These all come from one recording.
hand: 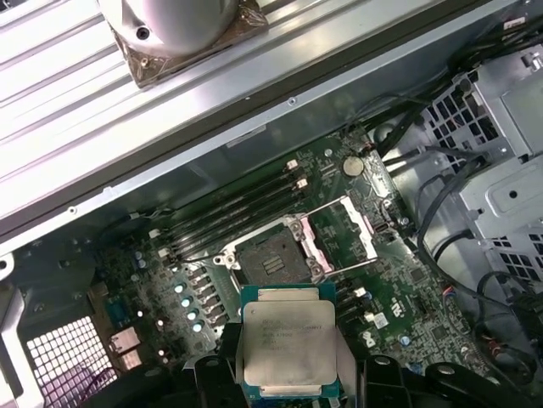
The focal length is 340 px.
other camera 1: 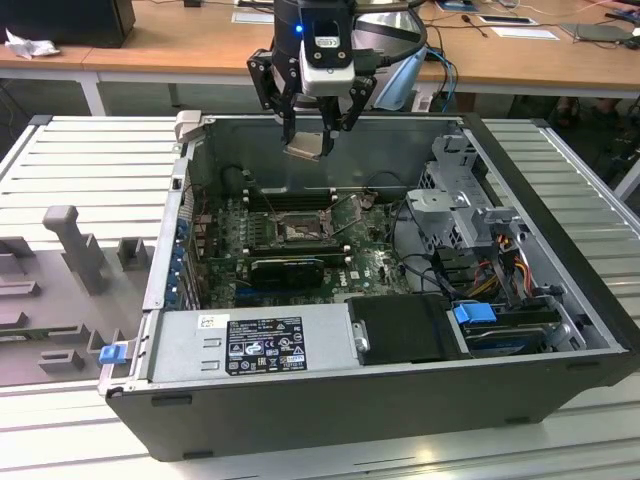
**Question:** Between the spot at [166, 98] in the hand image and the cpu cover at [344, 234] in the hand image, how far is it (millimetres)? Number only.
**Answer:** 241

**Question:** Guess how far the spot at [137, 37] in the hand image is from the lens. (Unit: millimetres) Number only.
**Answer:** 341

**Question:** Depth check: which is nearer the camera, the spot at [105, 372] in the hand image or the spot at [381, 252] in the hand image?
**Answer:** spot at [105, 372] in the hand image

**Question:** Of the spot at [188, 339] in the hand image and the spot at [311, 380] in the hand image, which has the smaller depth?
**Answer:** spot at [311, 380] in the hand image

